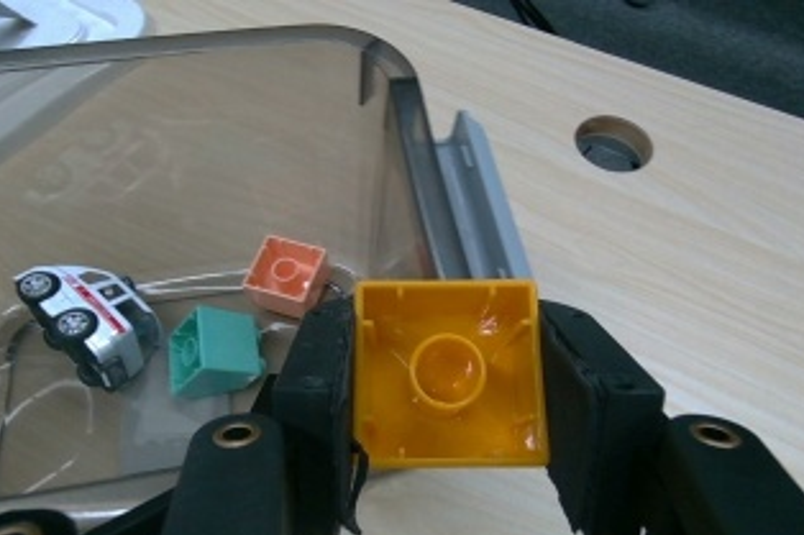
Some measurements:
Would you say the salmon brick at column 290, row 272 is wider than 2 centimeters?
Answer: yep
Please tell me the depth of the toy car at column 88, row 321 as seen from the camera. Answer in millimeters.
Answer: Around 237 millimeters.
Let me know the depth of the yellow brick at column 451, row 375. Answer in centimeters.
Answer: Looks like 9.7 centimeters.
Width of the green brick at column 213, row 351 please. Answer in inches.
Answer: Looks like 1.7 inches.
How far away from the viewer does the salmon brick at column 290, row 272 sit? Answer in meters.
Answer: The depth is 0.279 meters.
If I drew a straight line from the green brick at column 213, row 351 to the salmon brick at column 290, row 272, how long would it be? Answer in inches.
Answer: approx 2.2 inches
